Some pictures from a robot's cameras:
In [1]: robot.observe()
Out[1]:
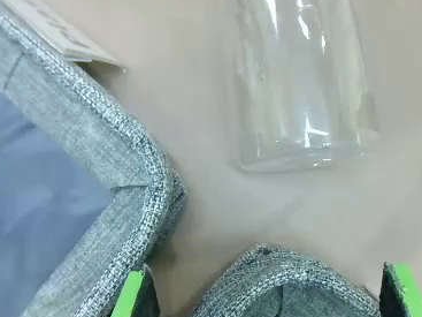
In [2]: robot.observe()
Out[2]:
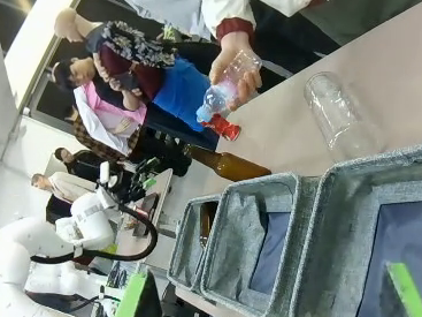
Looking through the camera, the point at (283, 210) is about 77.0 centimeters away.
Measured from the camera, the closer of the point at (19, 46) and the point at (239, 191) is the point at (239, 191).
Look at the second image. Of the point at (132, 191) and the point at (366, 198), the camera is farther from the point at (132, 191).
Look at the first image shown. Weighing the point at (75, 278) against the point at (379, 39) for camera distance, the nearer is the point at (75, 278).
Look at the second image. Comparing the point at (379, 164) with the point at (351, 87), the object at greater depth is the point at (351, 87).
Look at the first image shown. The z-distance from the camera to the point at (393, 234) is 26.1 centimeters.
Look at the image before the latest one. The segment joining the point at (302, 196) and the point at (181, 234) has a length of 8.1 centimeters.
